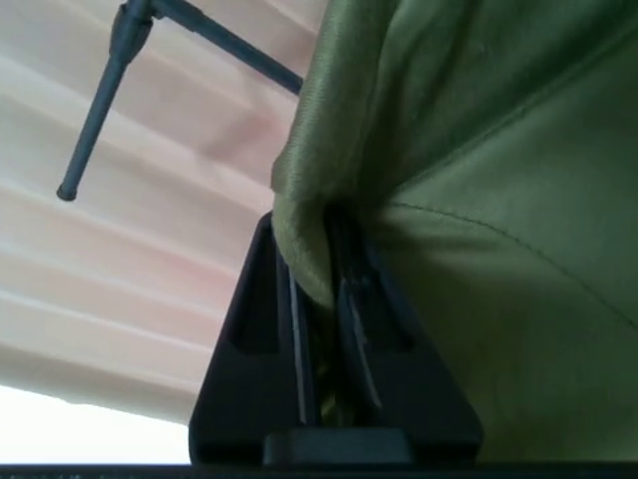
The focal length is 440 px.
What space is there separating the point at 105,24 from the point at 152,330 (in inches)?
28.02

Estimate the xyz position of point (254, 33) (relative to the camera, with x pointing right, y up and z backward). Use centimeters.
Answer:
(-9.4, 29.6, -61.1)

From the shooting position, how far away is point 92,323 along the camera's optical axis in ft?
3.226

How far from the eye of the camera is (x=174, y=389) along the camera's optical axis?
1.240 m

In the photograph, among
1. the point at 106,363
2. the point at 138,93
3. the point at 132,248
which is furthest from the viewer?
the point at 106,363

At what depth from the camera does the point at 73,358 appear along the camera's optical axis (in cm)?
106.4

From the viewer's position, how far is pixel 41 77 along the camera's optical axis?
0.595m

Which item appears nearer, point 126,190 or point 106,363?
point 126,190

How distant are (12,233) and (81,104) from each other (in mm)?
328

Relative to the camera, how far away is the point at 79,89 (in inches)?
24.28

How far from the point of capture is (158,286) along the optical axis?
923 mm

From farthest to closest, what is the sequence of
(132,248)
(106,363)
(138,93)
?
(106,363) > (132,248) > (138,93)

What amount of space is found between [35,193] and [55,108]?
182 millimetres

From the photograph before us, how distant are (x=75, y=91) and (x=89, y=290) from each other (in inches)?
18.22

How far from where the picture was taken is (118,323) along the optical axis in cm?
99.7

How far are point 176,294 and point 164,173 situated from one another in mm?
329

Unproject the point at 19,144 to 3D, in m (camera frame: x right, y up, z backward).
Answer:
(-0.491, 0.156, -0.655)

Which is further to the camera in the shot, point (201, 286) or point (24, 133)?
point (201, 286)

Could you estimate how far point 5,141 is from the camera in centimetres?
65.0

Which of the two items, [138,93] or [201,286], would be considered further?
[201,286]

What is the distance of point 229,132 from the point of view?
0.706 metres

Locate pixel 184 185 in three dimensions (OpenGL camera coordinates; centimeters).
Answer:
(-24.4, 9.8, -75.9)

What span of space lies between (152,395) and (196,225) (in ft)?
2.330
